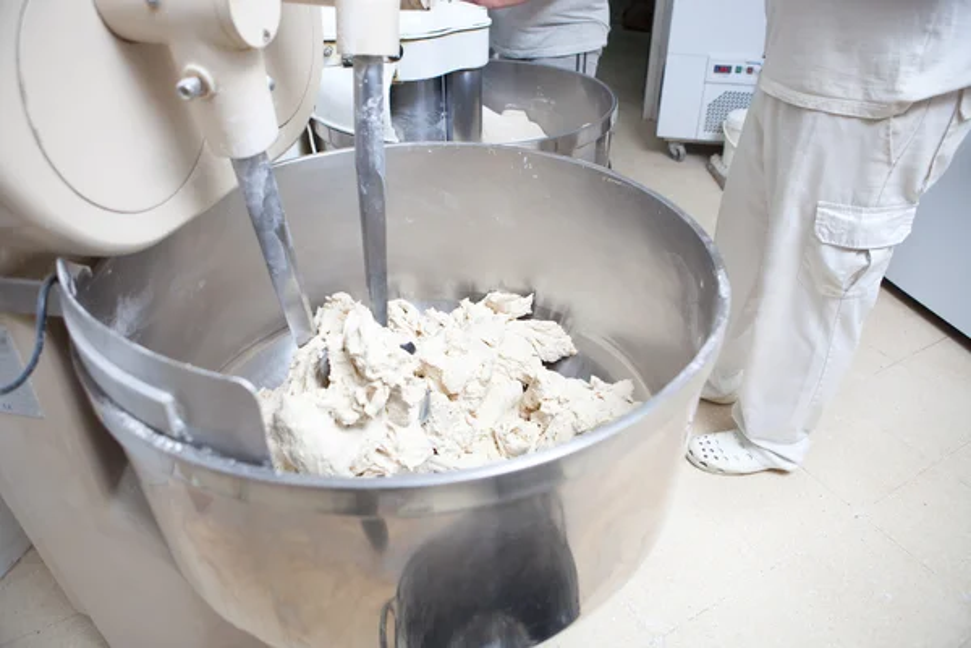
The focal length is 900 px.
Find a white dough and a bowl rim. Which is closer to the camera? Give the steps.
White dough: at (447, 368), depth ≈ 138.0 cm
Bowl rim: at (463, 473), depth ≈ 94.8 cm
Compare the depths: 94.8 < 138.0
Closer: bowl rim
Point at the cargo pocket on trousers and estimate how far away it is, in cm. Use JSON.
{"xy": [853, 247], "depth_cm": 180.9}
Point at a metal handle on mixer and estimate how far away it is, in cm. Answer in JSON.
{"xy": [371, 182], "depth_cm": 130.6}
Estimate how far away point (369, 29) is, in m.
1.16
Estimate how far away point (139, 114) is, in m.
1.08
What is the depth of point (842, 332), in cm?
196.5
